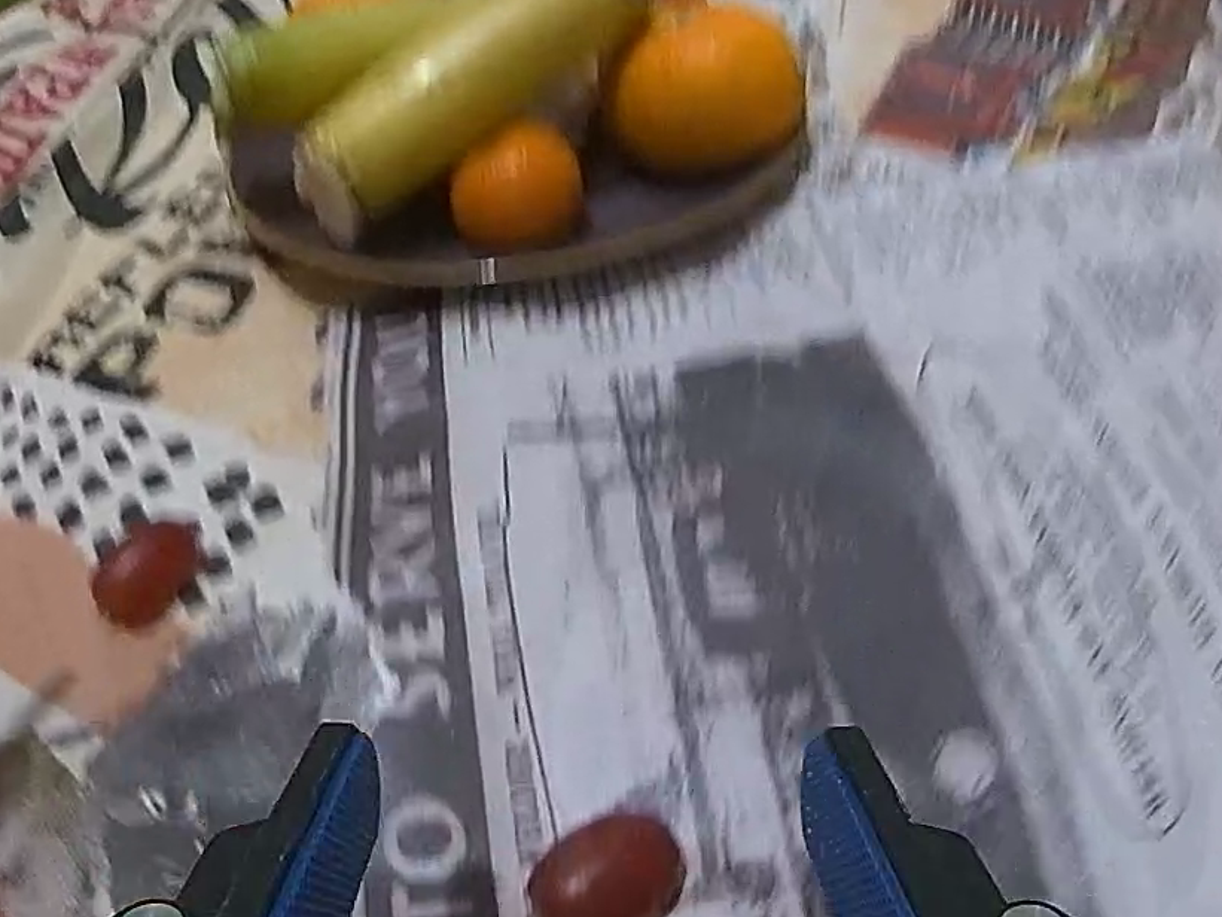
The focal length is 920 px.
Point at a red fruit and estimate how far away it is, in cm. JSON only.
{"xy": [613, 873], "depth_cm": 14.9}
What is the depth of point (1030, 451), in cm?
20.2
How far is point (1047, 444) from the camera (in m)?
0.20
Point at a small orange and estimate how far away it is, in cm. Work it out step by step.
Location: (515, 194)
Opposite edges: (449, 195), (580, 174)
Size in pixels = sqrt((580 - 449)^2 + (195 - 174)^2) = 133 px
Actual size ≈ 3.6 cm
Depth = focal length * actual size / size in pixels = 920 * 3.6 / 133 = 24.9 cm
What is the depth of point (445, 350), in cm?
23.7
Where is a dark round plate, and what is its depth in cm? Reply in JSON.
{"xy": [441, 253], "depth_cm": 24.6}
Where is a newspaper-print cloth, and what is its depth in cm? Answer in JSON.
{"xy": [1076, 448], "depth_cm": 20.1}
